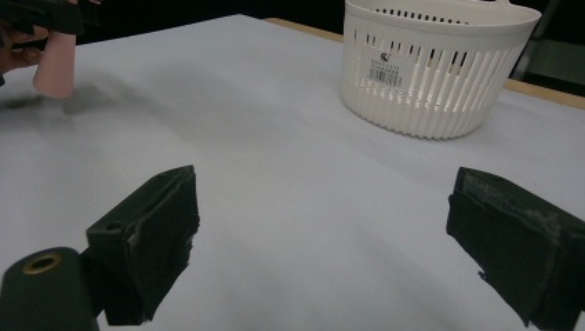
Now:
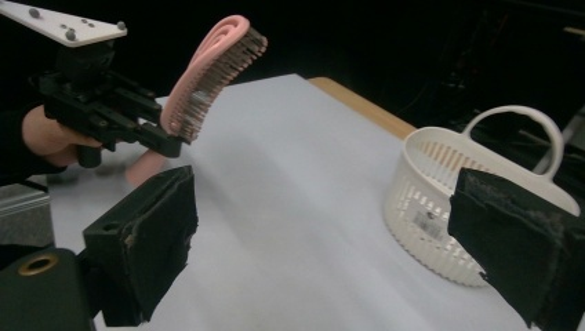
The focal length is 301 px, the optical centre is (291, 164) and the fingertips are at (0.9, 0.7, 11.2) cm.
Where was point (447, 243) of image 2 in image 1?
[408, 86]
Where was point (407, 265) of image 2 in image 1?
[372, 134]
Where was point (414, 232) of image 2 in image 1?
[372, 91]
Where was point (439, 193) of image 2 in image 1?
[390, 22]
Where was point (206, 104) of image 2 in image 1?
out of view
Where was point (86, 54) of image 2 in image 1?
out of view
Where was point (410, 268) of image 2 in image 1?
[376, 136]
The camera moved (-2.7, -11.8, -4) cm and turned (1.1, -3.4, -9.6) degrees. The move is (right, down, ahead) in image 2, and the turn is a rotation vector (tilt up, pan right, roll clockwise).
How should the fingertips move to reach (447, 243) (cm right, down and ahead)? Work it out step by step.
Match in image 1: (408, 86)
Lens distortion: small
With the camera's turn undone = (408, 86) rotated by (-1.1, 3.4, 9.6) degrees = (440, 113)
Shift in y = 113 − 243 = -130 px
Pixels from centre = 113 − 164 = -51 px
Depth = (focal length × move down − pixels from centre × move ahead) ÷ shift = (301 × (-11.8) − (-51) × (-4)) ÷ (-130) = (-3551.8 − 204) ÷ (-130) = -3755.8 ÷ (-130) = 28.9 cm
Right of the camera = (x − centre x) × depth ÷ focal length = (447 − 291) × 28.9 ÷ 301 = 15.0 cm
Down from the camera = (y − centre y) × depth ÷ focal length = (243 − 164) × 28.9 ÷ 301 = 7.6 cm
Offset = (right, down, depth) − fingertips = (15.0, 7.6, 28.9) − (0.9, 0.7, 11.2) = (14.1, 6.9, 17.7) cm
Is that point where the fingertips would close? no
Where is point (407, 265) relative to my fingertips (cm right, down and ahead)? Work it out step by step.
Match in image 1: (372, 134)
Lens distortion: small
With the camera's turn undone = (372, 134) rotated by (-1.1, 3.4, 9.6) degrees = (395, 155)
Shift in y = 155 − 265 = -110 px
Pixels from centre = 155 − 164 = -9 px
Depth = (focal length × move down − pixels from centre × move ahead) ÷ shift = (301 × (-11.8) − (-9) × (-4)) ÷ (-110) = (-3551.8 − 36) ÷ (-110) = -3587.8 ÷ (-110) = 32.6 cm
Right of the camera = (x − centre x) × depth ÷ focal length = (407 − 291) × 32.6 ÷ 301 = 12.6 cm
Down from the camera = (y − centre y) × depth ÷ focal length = (265 − 164) × 32.6 ÷ 301 = 10.9 cm
Offset = (right, down, depth) − fingertips = (12.6, 10.9, 32.6) − (0.9, 0.7, 11.2) = (11.7, 10.2, 21.4) cm
Is that point where the fingertips would close? no
